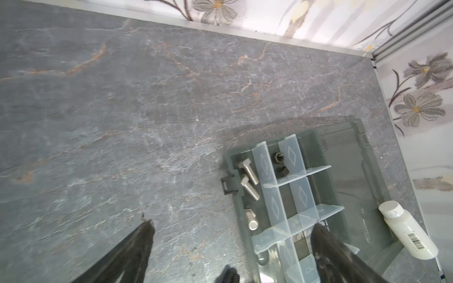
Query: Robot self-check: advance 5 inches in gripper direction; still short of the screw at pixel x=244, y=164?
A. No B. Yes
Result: B
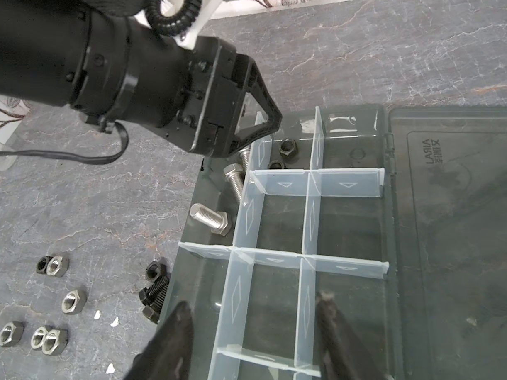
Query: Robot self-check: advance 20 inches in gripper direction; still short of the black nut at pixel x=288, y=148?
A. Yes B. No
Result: B
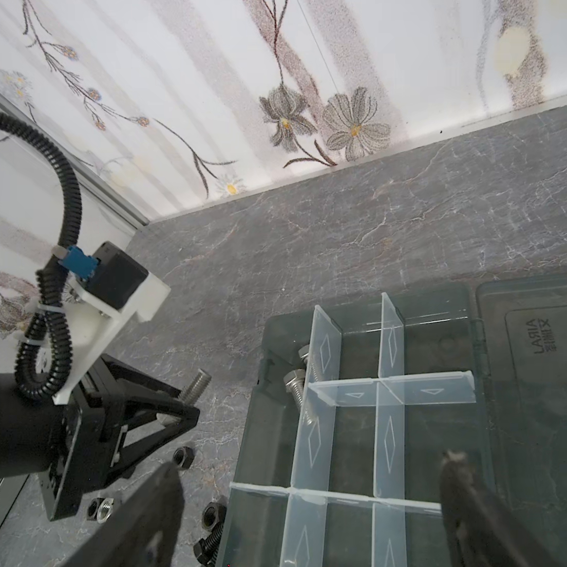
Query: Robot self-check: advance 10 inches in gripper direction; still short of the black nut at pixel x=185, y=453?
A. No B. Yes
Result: A
